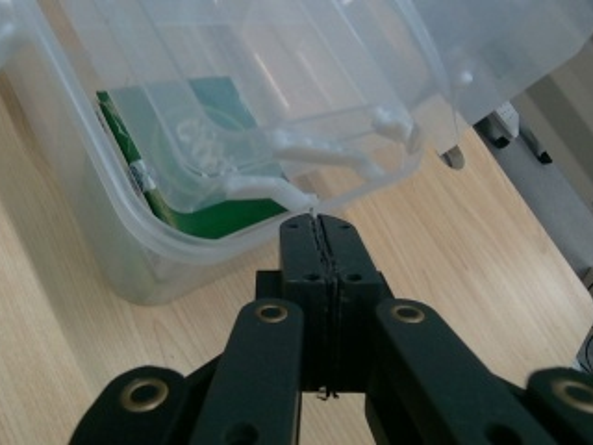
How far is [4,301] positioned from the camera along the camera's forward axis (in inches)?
7.54

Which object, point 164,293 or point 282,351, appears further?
point 164,293

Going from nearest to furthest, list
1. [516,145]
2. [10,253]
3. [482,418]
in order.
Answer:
[482,418], [10,253], [516,145]

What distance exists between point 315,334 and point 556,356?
42.1 centimetres

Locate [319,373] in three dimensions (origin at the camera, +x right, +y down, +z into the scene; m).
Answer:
(0.005, 0.031, 0.083)

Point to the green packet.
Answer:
[193,158]

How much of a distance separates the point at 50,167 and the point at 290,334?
0.224 m

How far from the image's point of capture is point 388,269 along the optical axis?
0.340 m

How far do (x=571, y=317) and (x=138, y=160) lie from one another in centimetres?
47.5

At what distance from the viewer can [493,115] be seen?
1.787 m

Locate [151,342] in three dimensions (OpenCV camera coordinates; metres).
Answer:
(-0.081, 0.066, 0.219)

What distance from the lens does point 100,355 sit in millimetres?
204

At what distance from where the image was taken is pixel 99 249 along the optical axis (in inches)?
8.42

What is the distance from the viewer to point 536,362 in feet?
1.259

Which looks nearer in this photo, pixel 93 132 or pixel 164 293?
pixel 93 132

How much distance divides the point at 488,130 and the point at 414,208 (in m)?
1.673

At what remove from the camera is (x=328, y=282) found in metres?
0.084

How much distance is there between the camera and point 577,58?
1.165m
